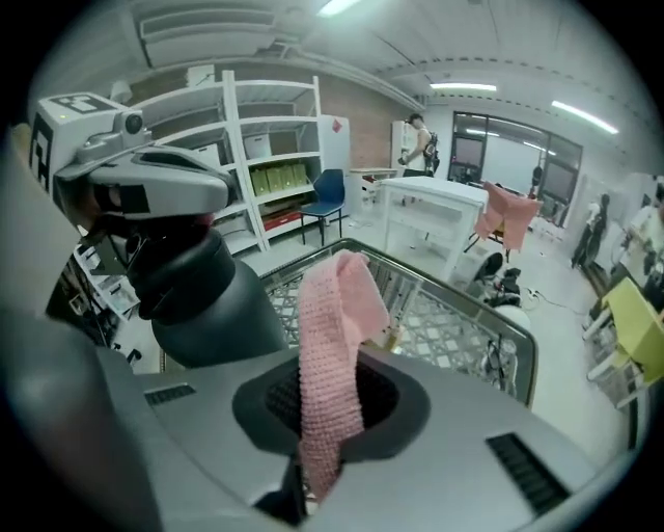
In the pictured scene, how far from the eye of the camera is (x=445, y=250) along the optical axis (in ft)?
5.32

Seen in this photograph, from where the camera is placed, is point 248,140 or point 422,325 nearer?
point 422,325

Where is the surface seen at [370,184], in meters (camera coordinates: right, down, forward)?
(0.584, -1.374, 2.422)

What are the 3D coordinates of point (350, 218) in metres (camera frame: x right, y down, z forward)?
(0.229, -0.776, 2.490)

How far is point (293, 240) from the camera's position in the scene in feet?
6.42

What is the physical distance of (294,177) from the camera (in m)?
1.85

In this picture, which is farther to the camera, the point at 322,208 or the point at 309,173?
the point at 309,173

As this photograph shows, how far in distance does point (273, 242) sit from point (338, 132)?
1706mm

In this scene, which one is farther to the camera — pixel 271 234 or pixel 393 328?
pixel 271 234

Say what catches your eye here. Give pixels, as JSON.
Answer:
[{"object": "cloth", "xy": [330, 353]}]

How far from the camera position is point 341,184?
5.167 feet

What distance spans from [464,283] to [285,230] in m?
2.04

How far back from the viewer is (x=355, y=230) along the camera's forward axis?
2.13m

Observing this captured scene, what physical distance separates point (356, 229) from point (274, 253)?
1.14 meters

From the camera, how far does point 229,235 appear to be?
73.49 inches

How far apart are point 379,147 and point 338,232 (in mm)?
2535

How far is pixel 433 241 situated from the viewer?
1.78m

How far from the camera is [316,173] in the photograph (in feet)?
6.24
